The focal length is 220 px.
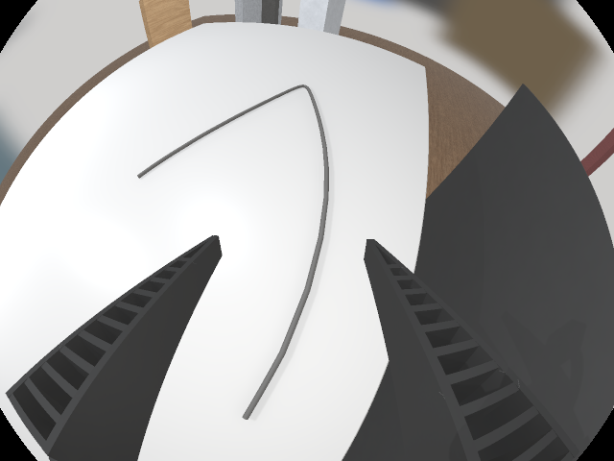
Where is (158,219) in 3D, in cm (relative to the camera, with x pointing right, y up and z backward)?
(-15.5, 1.2, -19.4)

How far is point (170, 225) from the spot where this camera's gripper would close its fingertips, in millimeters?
158

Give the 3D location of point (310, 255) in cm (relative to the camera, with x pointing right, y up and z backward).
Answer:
(0.3, -2.3, -19.7)

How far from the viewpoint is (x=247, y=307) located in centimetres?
17.2

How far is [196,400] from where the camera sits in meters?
0.131

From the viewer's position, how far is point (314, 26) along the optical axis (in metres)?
1.243

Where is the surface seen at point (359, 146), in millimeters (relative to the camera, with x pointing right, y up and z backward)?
(67, 108, -265)

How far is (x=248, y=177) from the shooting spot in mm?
226

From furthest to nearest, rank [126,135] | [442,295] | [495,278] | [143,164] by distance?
[442,295] → [495,278] → [126,135] → [143,164]

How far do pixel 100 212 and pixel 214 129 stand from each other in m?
0.185

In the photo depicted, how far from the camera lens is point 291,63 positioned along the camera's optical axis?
359 mm

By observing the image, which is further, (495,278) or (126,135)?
(495,278)

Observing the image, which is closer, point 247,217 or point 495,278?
point 247,217

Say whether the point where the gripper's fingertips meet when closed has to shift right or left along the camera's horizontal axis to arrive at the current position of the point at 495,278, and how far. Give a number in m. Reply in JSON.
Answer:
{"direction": "right", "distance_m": 0.439}

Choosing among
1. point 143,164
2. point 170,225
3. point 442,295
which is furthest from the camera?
point 442,295

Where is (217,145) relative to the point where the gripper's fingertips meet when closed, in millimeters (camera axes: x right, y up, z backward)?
(-102, 113, -137)

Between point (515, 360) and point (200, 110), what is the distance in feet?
2.196

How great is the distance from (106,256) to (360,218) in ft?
0.915

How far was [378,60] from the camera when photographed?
1.407 feet

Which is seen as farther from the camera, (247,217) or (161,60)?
(161,60)

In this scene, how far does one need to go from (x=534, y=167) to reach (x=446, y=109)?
2.099 metres

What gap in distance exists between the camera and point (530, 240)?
28.9 centimetres

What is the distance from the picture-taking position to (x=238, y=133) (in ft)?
0.834

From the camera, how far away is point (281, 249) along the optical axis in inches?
7.75

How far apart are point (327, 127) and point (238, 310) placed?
24.6 centimetres

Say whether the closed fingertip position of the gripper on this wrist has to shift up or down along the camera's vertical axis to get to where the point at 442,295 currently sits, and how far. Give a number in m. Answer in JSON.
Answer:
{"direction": "down", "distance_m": 0.187}

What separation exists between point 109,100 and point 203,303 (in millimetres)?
514
